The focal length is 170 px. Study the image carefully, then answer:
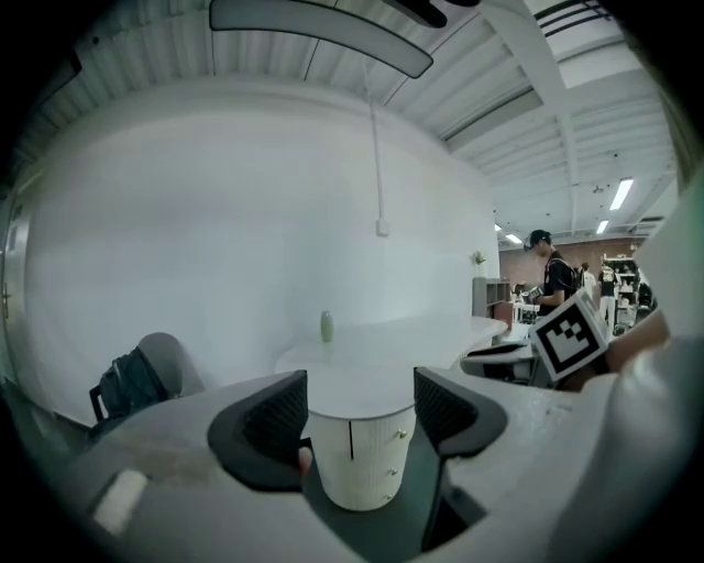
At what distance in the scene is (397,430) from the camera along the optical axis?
39.7 centimetres

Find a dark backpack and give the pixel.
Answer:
[138,379]

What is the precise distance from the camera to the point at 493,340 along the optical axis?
1.20m

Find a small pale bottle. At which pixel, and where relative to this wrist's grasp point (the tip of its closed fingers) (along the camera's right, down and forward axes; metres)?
(327, 327), offset (-0.124, 0.132, 0.569)

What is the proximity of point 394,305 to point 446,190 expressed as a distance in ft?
3.91

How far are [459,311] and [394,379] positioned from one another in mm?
1266

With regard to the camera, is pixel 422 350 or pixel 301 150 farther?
pixel 301 150

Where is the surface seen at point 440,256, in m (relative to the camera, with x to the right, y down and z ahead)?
(0.683, -0.213, 1.215)

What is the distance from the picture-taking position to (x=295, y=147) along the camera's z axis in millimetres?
753

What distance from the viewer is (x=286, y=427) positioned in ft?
0.24

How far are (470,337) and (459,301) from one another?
0.82m

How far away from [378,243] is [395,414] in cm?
86.8

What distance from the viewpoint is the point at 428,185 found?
1.19 meters

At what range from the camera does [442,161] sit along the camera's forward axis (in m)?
1.31

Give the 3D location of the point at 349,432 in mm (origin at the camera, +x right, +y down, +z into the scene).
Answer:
(-14, 396, 348)

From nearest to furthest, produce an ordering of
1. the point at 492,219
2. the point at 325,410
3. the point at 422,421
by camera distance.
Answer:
the point at 422,421
the point at 325,410
the point at 492,219

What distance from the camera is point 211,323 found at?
60.4 centimetres

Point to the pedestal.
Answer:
[364, 467]

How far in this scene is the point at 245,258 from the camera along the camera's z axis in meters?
0.68

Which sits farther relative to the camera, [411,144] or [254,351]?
[411,144]
